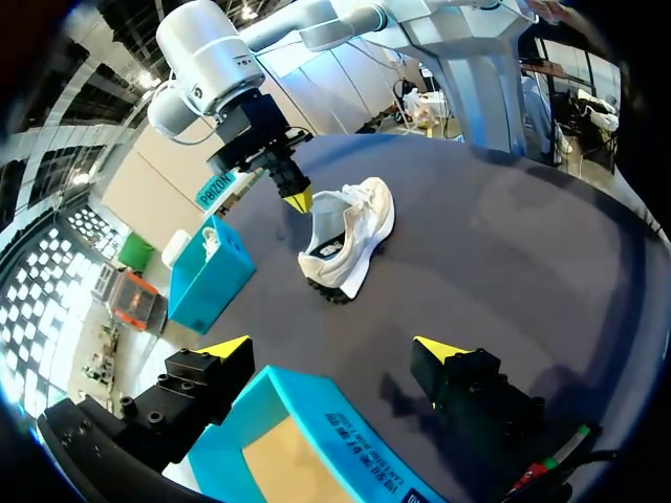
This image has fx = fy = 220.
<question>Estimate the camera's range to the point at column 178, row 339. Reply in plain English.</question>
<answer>Relative to the camera, the point at column 178, row 339 sits at a depth of 237.7 cm.</answer>
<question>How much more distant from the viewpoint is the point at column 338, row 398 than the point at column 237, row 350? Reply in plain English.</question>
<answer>The point at column 338, row 398 is farther from the camera than the point at column 237, row 350 by 20.5 cm.</answer>
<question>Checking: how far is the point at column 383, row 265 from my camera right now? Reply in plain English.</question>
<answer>The point at column 383, row 265 appears at a camera distance of 41.5 cm.</answer>
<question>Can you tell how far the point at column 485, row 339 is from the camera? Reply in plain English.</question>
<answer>By my estimate, the point at column 485, row 339 is 24.5 cm from the camera.</answer>
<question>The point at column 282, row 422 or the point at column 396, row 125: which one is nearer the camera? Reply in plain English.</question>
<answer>Weighing the point at column 282, row 422 against the point at column 396, row 125 for camera distance, the nearer is the point at column 282, row 422.</answer>
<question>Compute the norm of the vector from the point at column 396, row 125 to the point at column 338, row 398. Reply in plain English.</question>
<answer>Taking depth into account, the point at column 396, row 125 and the point at column 338, row 398 are 282.1 cm apart.</answer>
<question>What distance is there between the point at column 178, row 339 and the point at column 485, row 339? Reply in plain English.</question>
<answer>The estimated distance from the point at column 485, row 339 to the point at column 178, row 339 is 334.3 cm.</answer>
